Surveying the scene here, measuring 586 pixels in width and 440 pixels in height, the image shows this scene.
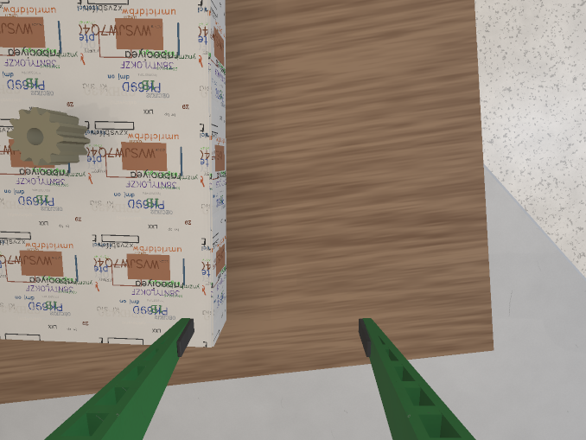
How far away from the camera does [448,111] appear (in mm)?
214

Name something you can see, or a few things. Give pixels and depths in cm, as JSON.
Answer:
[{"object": "gear", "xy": [56, 137], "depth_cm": 16.6}, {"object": "book", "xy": [138, 173], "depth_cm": 18.9}]

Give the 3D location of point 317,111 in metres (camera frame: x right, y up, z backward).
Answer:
(0.015, 0.066, -0.216)

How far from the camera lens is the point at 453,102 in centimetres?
21.3

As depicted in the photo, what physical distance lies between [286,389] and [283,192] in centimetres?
13.6

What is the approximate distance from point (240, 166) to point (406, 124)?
0.10 meters

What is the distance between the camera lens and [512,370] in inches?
9.51

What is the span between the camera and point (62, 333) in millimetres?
206

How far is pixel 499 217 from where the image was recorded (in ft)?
0.74

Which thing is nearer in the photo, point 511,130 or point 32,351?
point 32,351

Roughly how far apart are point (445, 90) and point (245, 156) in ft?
0.41

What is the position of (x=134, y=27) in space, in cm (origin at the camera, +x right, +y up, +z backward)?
(-7.9, 9.6, -17.7)

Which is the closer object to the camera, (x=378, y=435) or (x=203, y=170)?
(x=203, y=170)

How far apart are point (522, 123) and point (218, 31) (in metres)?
0.82

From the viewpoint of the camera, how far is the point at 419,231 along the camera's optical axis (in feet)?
0.74

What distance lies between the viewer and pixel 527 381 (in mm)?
243

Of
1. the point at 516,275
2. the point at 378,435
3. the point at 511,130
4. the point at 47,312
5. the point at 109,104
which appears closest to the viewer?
the point at 109,104

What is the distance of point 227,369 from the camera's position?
0.809ft
